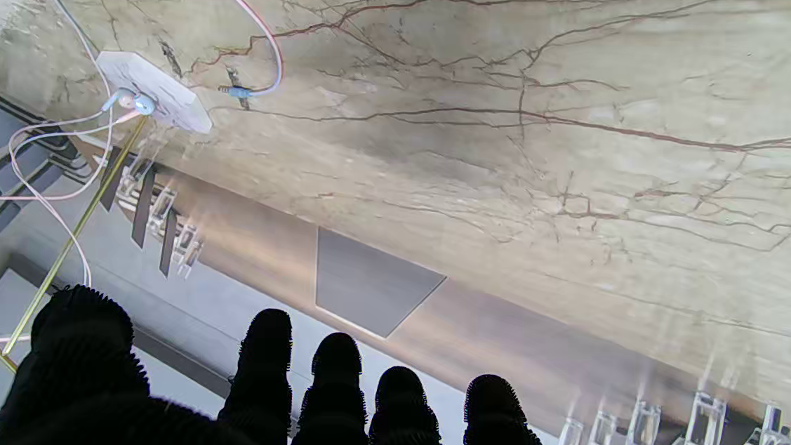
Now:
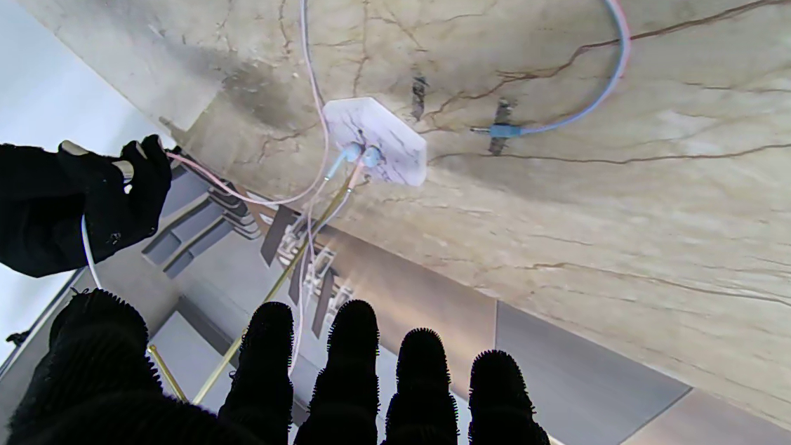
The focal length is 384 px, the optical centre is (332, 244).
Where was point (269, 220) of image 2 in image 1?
[103, 161]
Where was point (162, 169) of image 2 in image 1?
moved
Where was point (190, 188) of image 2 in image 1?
[1, 128]
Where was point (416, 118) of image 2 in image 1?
[179, 75]
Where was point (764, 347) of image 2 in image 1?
[451, 242]
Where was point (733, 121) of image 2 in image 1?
[352, 97]
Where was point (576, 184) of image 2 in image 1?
[305, 135]
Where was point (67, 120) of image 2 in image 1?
out of view
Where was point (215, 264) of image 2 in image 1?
[47, 214]
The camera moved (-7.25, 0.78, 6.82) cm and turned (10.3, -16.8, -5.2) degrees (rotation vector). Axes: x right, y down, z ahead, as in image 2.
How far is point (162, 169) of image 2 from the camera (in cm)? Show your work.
Same point in image 1: it moved, so can't triangulate
Depth by eye ≈ 25.6 cm
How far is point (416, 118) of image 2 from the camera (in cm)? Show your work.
Same point in image 1: (179, 75)
Lens distortion: small
Corrected for the turn = (179, 75) rotated by (-10.3, 16.8, 5.2) degrees = (315, 153)
Parallax in x = 315 - 416 = -101 px
Pixels from centre = 315 - 332 = -17 px
Depth = (focal length * move right - pixels from centre * move ahead) / parallax = (384 * (-7.25) - (-17) * 6.82) / (-101) = (-2784 - (-115.94)) / (-101) = -2668.06 / (-101) = 26.4 cm
